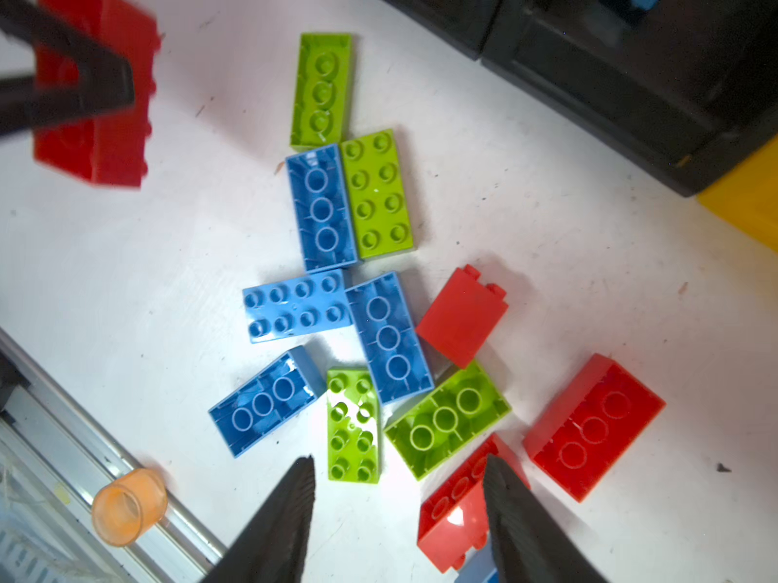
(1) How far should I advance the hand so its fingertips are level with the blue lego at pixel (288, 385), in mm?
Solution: 91
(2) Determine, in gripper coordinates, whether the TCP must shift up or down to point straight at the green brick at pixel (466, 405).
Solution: down
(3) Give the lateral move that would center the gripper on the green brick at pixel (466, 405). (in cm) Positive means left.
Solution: -4.1
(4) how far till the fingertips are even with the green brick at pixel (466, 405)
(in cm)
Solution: 7.0
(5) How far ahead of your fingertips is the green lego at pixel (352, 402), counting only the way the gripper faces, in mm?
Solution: 86
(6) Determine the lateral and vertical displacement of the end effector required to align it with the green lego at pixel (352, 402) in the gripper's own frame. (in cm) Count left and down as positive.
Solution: 2.3, 5.8
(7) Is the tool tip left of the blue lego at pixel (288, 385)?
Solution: No.
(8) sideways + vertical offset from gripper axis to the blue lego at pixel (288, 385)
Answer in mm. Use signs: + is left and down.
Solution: 62, 49
